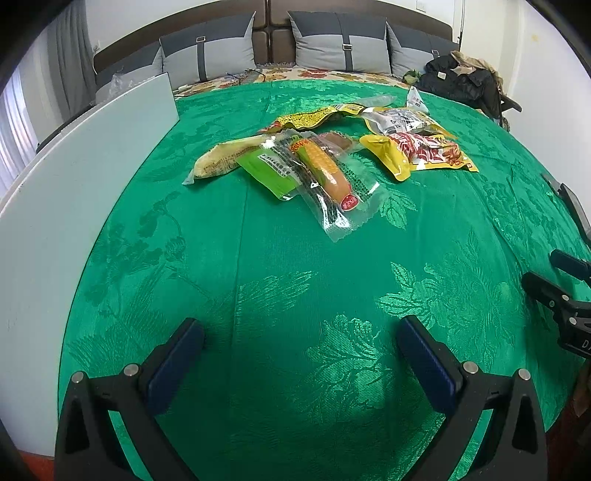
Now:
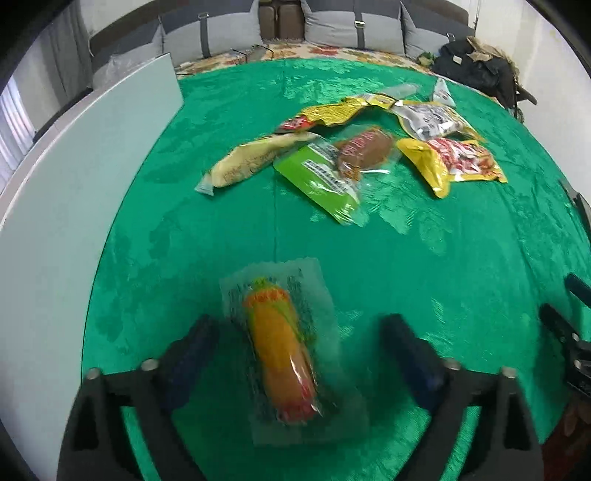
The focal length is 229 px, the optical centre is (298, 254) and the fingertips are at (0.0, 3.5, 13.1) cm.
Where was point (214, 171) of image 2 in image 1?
[196, 163]
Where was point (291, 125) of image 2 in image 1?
[266, 129]
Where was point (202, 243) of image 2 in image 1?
[183, 223]
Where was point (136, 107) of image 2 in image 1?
[137, 119]
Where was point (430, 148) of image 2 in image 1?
[389, 140]
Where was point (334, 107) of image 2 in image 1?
[306, 115]
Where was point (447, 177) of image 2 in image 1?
[408, 164]
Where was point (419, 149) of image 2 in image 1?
[379, 141]
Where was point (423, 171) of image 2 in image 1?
[384, 160]
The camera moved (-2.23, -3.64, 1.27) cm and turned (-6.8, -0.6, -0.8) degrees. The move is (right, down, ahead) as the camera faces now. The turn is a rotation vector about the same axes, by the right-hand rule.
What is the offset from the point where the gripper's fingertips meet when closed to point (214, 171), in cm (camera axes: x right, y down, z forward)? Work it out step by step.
Same point in image 1: (196, 163)
Lens distortion: too large to triangulate
Depth by eye ≈ 14.3 cm
Right of the camera ≈ -5.8 cm
Down from the camera ≈ -5.7 cm
Offset = (right, down, depth) − fingertips = (-5.8, -5.7, 14.3) − (0.0, 3.5, 13.1) = (-5.8, -9.2, 1.2) cm
Between the fingers? no
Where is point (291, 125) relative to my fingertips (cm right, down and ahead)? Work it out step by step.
Same point in image 1: (266, 129)
Lens distortion: too large to triangulate
Depth by eye ≈ 17.2 cm
Right of the camera ≈ -0.6 cm
Down from the camera ≈ -10.9 cm
Offset = (right, down, depth) − fingertips = (-0.6, -10.9, 17.2) − (0.0, 3.5, 13.1) = (-0.6, -14.4, 4.1) cm
Between the fingers? no
